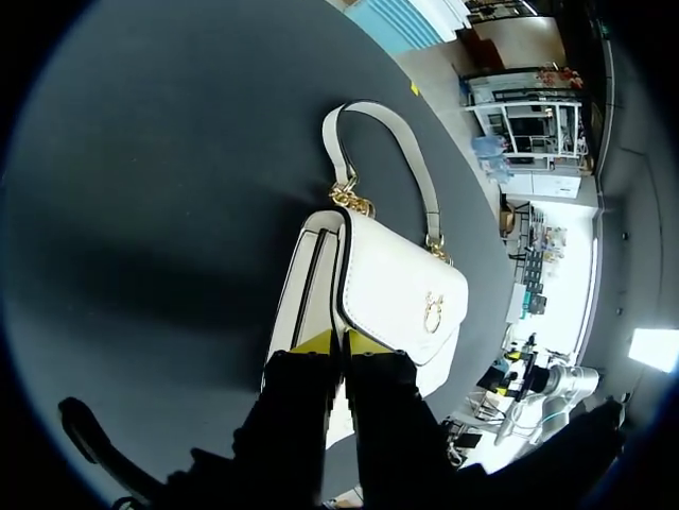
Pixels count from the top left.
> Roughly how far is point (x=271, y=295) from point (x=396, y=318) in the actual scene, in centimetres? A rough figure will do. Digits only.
8
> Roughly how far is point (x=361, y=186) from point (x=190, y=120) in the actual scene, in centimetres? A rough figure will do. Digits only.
13
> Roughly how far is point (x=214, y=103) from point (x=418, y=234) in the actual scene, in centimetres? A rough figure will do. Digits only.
22
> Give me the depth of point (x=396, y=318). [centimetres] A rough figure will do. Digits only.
12
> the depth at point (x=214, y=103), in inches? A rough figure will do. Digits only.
4
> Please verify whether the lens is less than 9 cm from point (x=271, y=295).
No
